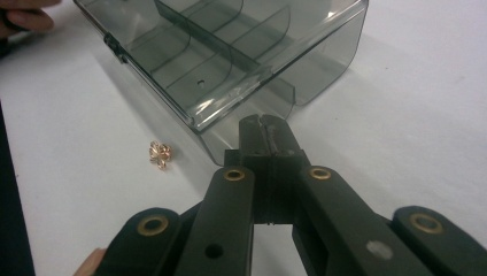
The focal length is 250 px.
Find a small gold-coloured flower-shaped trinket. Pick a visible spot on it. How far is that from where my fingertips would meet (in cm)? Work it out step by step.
Where the fingertips would meet: pixel (262, 152), depth ≈ 11.2 cm
Small gold-coloured flower-shaped trinket: pixel (160, 151), depth ≈ 15.7 cm
Ahead = object depth − fingertip depth = 15.7 − 11.2 = 4.5 cm
Right of the fingertips ≈ -6.1 cm
Down from the fingertips ≈ 0.2 cm
Straight-line distance = √(ahead² + right² + down²) = √(4.5² + (-6.1)² + 0.2²) = 7.6 cm
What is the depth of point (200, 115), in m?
0.114
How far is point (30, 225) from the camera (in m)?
0.152
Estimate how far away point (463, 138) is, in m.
0.135
